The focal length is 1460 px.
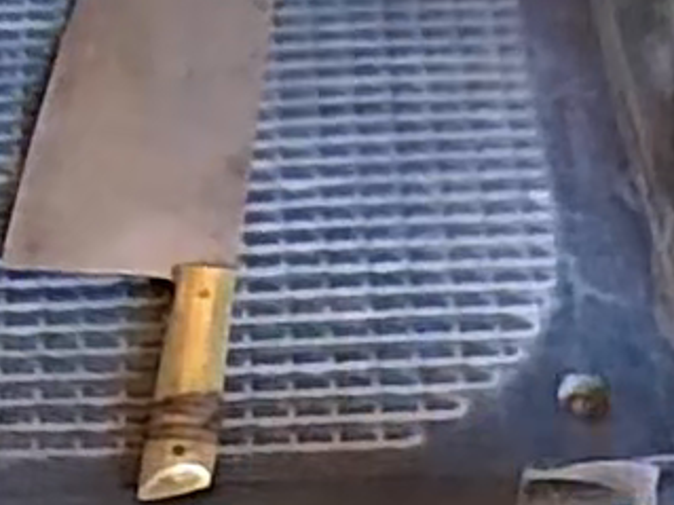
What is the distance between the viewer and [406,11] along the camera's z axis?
0.53 metres

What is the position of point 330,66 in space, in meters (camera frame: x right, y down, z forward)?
(-0.003, -0.064, 0.510)

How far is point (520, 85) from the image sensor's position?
0.51 metres

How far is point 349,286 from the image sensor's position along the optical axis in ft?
1.51

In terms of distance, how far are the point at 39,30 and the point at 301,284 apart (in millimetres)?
142

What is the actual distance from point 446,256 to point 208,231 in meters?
0.08

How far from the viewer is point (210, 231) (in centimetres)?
46.1

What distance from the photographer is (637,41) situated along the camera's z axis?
51.0cm

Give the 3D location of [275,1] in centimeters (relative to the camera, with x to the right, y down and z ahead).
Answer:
(-2.2, -8.9, 52.6)

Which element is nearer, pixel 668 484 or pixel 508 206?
pixel 668 484

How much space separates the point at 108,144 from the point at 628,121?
0.17 meters

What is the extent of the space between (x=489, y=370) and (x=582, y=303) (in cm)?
3.8

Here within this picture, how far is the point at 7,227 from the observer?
1.514ft

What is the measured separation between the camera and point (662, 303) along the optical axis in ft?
1.50

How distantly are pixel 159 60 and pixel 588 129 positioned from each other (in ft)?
0.48

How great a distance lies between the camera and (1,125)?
49.5 centimetres

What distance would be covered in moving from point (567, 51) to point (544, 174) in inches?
2.12

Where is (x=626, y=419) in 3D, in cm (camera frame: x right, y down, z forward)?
(8.5, 5.0, 44.0)

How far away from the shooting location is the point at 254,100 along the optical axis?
0.50 meters
